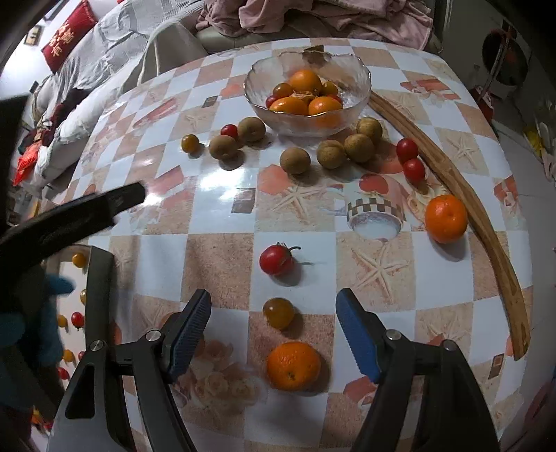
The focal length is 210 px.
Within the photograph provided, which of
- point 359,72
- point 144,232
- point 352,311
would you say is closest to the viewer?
point 352,311

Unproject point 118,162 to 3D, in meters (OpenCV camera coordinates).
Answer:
(-0.242, -0.118, 0.257)

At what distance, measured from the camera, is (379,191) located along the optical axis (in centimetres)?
16.3

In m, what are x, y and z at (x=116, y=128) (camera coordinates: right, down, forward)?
(-0.313, -0.219, 0.301)

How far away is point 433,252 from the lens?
139mm

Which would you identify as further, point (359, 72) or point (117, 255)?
point (117, 255)

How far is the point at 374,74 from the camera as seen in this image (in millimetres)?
204

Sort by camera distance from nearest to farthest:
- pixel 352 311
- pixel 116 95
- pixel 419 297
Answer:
pixel 352 311
pixel 419 297
pixel 116 95

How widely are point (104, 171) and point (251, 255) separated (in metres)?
0.31

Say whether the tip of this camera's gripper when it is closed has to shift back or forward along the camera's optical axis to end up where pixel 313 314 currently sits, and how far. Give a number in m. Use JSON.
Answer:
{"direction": "forward", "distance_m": 0.019}

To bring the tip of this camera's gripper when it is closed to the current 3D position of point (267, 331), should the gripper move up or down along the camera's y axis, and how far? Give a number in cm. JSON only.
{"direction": "down", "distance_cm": 3.5}

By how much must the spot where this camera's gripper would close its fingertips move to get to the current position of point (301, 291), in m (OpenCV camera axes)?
(0.020, 0.004, 0.026)

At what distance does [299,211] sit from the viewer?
0.17 meters

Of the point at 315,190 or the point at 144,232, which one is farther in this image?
the point at 144,232

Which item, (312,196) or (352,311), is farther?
(312,196)

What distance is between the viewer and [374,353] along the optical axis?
0.07 meters

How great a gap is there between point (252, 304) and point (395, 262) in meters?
0.12

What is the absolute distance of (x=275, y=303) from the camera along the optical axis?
0.457 feet

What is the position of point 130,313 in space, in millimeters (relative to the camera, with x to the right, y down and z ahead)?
(-151, 81, 180)

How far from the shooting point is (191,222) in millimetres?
192

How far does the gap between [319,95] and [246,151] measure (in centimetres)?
10.0

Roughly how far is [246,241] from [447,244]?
0.17 metres

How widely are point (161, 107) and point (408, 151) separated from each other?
1.180ft

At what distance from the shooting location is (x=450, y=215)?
11.6 centimetres

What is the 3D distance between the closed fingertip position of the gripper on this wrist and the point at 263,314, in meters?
0.02

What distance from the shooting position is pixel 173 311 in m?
0.17
